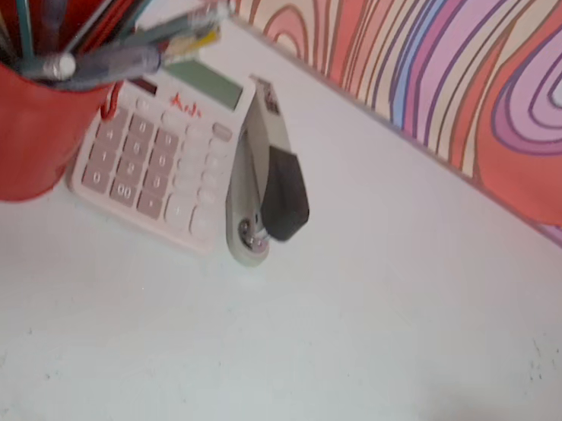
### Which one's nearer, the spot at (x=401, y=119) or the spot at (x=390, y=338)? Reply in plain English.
Out of the spot at (x=401, y=119) and the spot at (x=390, y=338), closest to the camera is the spot at (x=390, y=338).

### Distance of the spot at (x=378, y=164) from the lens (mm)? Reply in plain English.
The estimated depth of the spot at (x=378, y=164) from the camera is 584 millimetres.

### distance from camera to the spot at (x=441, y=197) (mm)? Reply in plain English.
As far as I can tell, the spot at (x=441, y=197) is 635 millimetres from the camera.

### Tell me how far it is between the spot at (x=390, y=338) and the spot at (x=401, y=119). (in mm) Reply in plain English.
The straight-line distance between the spot at (x=390, y=338) and the spot at (x=401, y=119) is 272 millimetres.

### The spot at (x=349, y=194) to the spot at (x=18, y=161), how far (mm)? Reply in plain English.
Measured in 3D, the distance from the spot at (x=349, y=194) to the spot at (x=18, y=161) is 338 millimetres.

